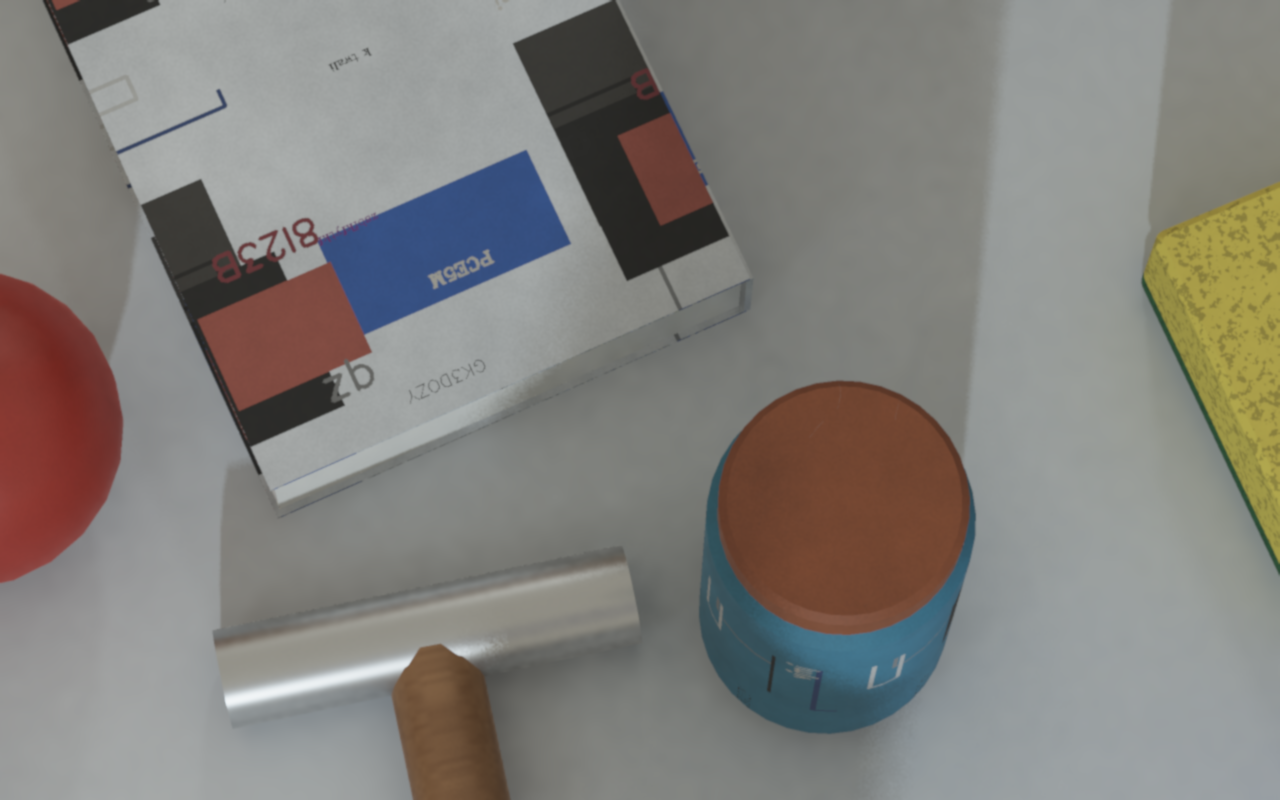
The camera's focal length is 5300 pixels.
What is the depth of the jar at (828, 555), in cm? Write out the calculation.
True size ≈ 6.5 cm
Opposite edges: (705, 528), (962, 585)
Size in the image = √((962 − 705)² + (585 − 528)²) = 263 px
Depth = focal length × true size / size in the image = 5300 × 6.5 / 263 = 131.0 cm
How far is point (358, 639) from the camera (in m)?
1.383
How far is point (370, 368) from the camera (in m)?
1.395
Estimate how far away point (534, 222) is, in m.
1.406
